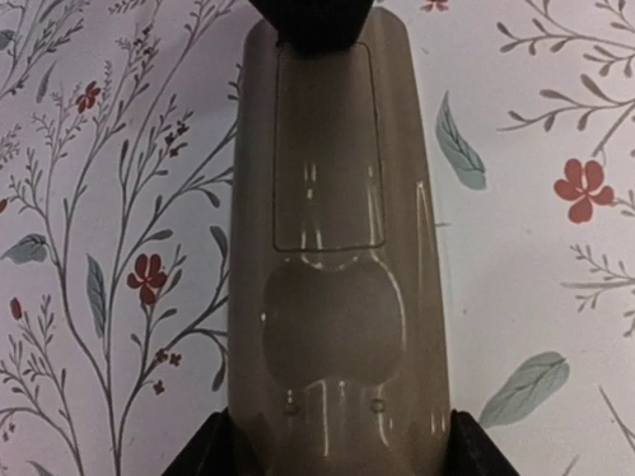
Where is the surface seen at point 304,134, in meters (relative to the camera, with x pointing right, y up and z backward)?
(-0.003, 0.024, -0.098)

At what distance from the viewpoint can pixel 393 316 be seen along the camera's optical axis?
3.38 inches

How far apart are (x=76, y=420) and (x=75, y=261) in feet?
0.180

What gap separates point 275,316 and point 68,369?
0.091 metres

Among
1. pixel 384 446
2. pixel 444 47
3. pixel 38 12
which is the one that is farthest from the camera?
pixel 38 12

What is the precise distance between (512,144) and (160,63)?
0.427 ft

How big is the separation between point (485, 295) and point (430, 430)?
0.128 ft

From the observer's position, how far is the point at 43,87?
17.1cm

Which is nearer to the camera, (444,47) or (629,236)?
(629,236)

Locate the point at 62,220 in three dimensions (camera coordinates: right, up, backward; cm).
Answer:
(-9.6, 0.5, -14.4)

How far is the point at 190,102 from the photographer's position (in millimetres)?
143

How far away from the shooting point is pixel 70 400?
0.409 ft

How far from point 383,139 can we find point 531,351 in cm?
6.4

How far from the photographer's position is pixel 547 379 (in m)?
0.095

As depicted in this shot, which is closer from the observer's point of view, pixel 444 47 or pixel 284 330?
pixel 284 330

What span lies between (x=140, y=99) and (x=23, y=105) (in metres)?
0.081

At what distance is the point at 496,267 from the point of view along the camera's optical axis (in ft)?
0.345

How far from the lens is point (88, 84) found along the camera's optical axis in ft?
0.529

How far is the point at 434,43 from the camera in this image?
126 millimetres

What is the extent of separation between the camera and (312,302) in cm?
8.8

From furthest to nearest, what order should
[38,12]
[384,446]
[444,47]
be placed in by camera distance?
[38,12]
[444,47]
[384,446]

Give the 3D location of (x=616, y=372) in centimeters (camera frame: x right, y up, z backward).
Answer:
(7.6, -3.6, -9.0)

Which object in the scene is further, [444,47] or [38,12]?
[38,12]
